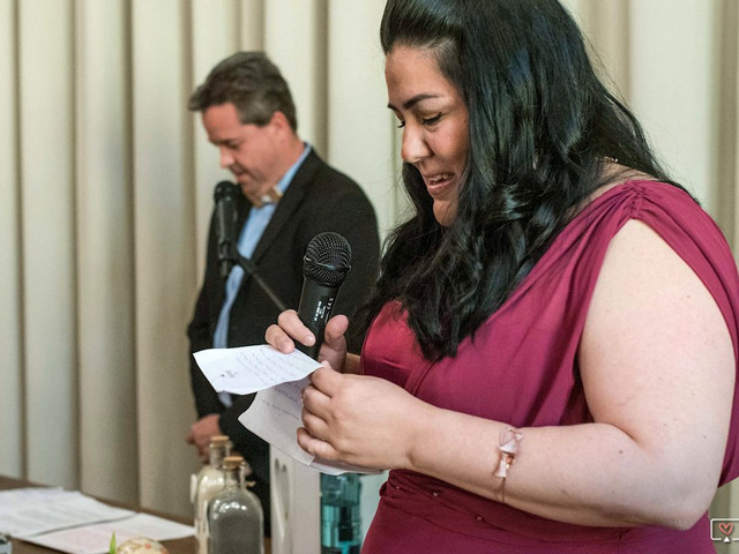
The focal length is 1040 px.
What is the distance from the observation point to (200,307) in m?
3.05

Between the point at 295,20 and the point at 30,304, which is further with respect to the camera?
the point at 30,304

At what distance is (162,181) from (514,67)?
7.75 ft

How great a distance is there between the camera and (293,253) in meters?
2.72

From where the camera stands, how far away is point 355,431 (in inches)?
45.6

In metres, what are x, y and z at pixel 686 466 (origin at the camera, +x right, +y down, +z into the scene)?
(0.32, 0.19, 1.05)

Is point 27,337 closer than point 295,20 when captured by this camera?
No

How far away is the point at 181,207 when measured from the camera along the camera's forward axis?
345 cm

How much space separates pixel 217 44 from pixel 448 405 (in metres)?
2.33

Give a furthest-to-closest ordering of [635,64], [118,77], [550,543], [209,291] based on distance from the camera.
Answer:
[118,77] > [209,291] > [635,64] > [550,543]

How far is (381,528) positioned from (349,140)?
167 cm

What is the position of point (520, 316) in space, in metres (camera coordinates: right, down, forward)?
(0.18, 0.05, 1.23)

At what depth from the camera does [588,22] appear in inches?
94.4

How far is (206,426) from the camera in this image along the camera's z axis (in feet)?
9.22

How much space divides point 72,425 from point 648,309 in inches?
123

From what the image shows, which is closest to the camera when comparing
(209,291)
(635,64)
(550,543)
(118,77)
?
(550,543)

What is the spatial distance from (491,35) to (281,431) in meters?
0.57

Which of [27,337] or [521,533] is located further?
[27,337]

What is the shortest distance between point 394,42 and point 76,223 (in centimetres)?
273

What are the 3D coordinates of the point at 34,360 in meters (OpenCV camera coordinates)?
(-1.24, 0.31, 3.82)

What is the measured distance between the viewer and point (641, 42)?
7.18 ft

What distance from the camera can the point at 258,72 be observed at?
2.82 metres

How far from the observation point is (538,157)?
4.19 ft
